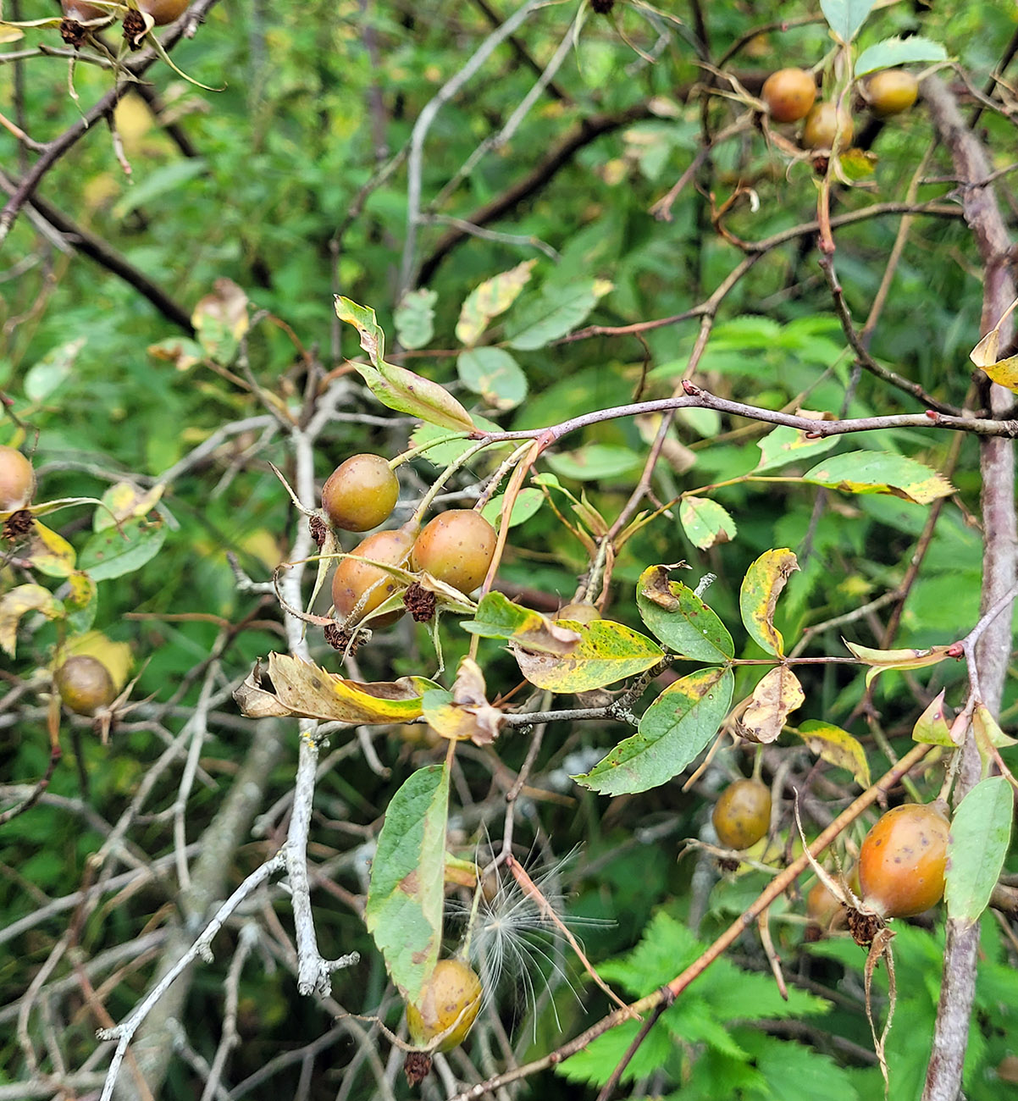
The depth of the cluster of rose hips seen at (882,852) is 0.221m.
A straight line from the curled dry leaf seen at (328,694) to the cluster of rose hips seen at (882,852) would be 0.112m long.
The camera sees the curled dry leaf seen at (328,694) at a depth of 0.190m.
Measured point to point, the point at (1002,309) and the green leaf seen at (411,879) are 0.207m apart.
